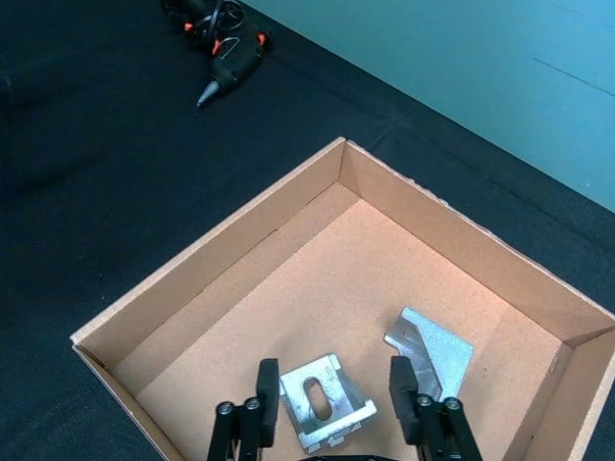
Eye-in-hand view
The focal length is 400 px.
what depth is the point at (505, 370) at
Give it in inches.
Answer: It's roughly 9 inches from the lens.
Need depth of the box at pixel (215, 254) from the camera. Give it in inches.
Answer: 9 inches, roughly.
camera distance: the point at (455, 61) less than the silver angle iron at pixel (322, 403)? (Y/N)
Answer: N
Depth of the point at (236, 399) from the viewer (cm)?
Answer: It's 21 centimeters away.
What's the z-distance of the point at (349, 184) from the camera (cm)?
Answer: Its depth is about 30 centimeters.
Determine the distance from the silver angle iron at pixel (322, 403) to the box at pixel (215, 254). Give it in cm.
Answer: I get 10 centimeters.
